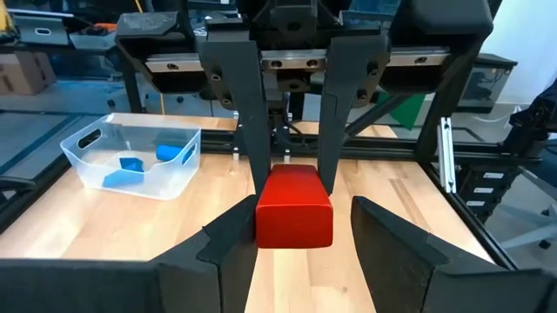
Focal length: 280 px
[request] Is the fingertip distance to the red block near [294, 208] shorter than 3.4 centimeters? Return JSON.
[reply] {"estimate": true}
